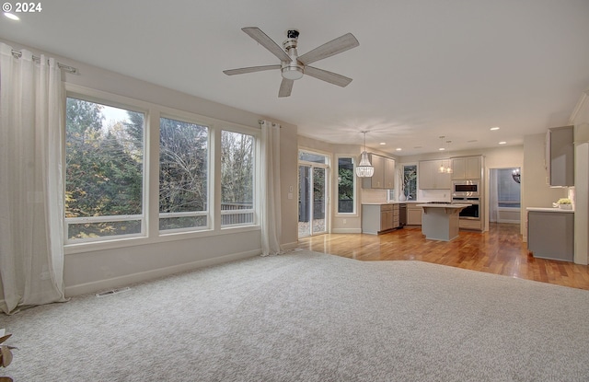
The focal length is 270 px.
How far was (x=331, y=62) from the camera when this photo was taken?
316cm

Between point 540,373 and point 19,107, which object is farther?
point 19,107

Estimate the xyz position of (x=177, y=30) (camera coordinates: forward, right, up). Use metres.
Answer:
(2.59, -1.12, 1.53)

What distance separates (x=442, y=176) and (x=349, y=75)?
23.9 ft

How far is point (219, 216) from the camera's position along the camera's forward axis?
4664mm

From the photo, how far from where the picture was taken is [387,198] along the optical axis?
10039 millimetres

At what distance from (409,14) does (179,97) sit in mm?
3321

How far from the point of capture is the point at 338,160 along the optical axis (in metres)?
8.25

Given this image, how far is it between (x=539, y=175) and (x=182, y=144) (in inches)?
319

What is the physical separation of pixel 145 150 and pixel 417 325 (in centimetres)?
395

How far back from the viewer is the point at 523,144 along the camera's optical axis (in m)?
7.61

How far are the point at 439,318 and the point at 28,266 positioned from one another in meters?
4.20

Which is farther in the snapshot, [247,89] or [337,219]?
[337,219]

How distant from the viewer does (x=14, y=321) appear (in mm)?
2541

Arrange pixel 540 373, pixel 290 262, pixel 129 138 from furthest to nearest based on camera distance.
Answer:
pixel 290 262 > pixel 129 138 > pixel 540 373

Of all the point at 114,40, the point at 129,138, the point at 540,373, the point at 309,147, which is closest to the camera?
the point at 540,373

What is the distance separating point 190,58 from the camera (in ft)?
10.3

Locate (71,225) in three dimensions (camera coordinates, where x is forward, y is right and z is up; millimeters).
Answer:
(3268, -2680, -420)

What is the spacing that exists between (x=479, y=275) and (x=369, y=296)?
6.56ft

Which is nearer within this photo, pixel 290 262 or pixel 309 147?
pixel 290 262

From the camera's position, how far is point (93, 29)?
2596 mm

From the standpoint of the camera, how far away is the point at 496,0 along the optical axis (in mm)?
2137

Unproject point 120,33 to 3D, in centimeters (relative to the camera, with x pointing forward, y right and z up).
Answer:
(265, -170, 153)
